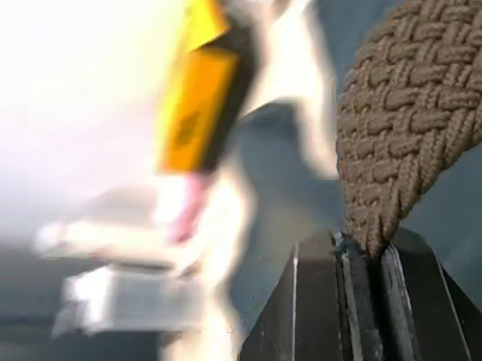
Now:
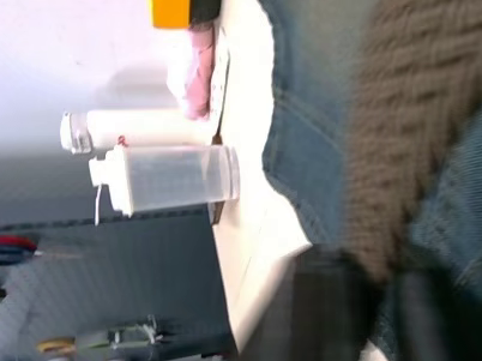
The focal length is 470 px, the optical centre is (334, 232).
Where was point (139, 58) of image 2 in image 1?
[133, 182]
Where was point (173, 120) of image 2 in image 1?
[151, 240]
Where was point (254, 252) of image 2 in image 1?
out of view
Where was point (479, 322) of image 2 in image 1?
on the gripper
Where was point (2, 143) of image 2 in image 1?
out of view
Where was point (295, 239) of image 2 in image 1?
out of view
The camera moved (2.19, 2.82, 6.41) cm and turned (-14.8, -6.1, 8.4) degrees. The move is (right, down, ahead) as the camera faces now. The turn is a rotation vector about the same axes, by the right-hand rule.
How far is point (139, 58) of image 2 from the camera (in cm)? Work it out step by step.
Match in image 1: (133, 182)
Lens distortion: small
Without the rotation = (133, 182) rotated by (14.8, 6.1, -8.4) degrees = (167, 86)
Disparity in x = 167 - 139 = 28 px
Pixels from centre = 167 - 334 = -167 px
Depth = (focal length · move right - pixels from centre · move ahead) / disparity = (470 · 2.19 - (-167) · 6.41) / 28 = (1029.3 - (-1070.47)) / 28 = 2099.77 / 28 = 75.0 cm
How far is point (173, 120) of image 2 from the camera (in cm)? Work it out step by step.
Match in image 1: (151, 240)
Lens distortion: small
Without the rotation = (151, 240) rotated by (14.8, 6.1, -8.4) degrees = (197, 142)
Disparity in x = 197 - 173 = 24 px
Pixels from centre = 197 - 334 = -137 px
Depth = (focal length · move right - pixels from centre · move ahead) / disparity = (470 · 2.19 - (-137) · 6.41) / 24 = (1029.3 - (-878.17)) / 24 = 1907.47 / 24 = 79.5 cm
